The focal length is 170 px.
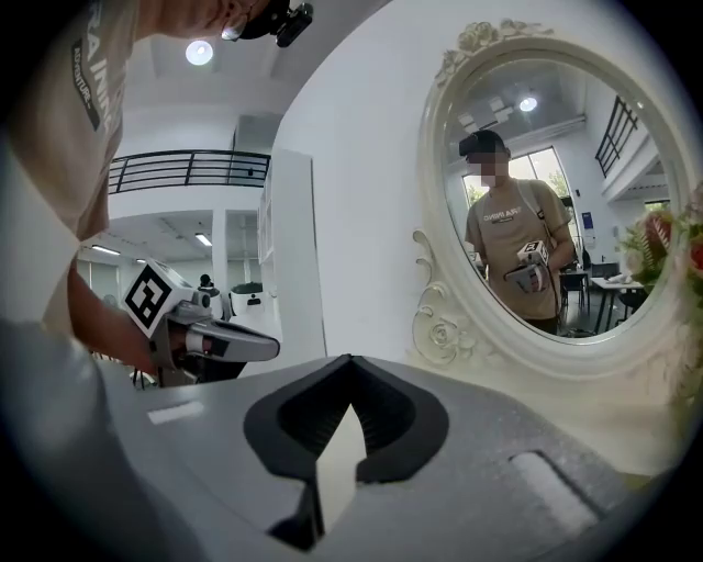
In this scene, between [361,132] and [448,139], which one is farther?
[361,132]

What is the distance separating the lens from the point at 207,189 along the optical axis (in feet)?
6.614

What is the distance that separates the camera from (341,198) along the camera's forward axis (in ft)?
2.195

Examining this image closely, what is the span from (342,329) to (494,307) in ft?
2.038

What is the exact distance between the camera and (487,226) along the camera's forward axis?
10.09 inches

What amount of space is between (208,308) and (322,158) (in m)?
0.940

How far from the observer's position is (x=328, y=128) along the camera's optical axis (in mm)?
726

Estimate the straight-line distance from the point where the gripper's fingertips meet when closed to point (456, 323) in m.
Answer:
0.284

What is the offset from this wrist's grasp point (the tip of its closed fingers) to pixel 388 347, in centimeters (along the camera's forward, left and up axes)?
(38.2, -12.0, -16.8)

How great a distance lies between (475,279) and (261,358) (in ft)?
1.168

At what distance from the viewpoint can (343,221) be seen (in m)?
0.665

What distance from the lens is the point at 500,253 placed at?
0.241m

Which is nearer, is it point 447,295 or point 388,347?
point 447,295

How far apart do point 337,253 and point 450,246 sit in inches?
19.99

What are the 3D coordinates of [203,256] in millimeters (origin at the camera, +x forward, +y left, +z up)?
(4120, 4575, 629)

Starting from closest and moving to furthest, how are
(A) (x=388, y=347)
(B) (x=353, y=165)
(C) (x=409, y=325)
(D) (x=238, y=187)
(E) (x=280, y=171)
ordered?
(C) (x=409, y=325)
(A) (x=388, y=347)
(B) (x=353, y=165)
(E) (x=280, y=171)
(D) (x=238, y=187)

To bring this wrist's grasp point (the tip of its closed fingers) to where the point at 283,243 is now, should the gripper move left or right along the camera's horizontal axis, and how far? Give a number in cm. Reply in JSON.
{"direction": "left", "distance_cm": 35.4}

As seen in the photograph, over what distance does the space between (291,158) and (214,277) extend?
6.922 feet

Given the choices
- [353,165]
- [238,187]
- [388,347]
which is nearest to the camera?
[388,347]

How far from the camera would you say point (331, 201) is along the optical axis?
0.753 metres

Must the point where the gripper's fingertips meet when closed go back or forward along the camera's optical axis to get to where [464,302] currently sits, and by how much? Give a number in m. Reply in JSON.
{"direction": "forward", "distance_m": 0.165}

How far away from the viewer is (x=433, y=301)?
0.337m

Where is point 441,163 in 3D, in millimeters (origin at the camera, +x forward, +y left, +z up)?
(290, -190, 243)

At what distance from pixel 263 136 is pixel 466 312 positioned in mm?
4918

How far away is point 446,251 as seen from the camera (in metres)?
0.294

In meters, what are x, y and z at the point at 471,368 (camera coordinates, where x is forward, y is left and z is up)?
(0.266, -0.240, -0.184)

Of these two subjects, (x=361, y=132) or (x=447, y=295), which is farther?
(x=361, y=132)
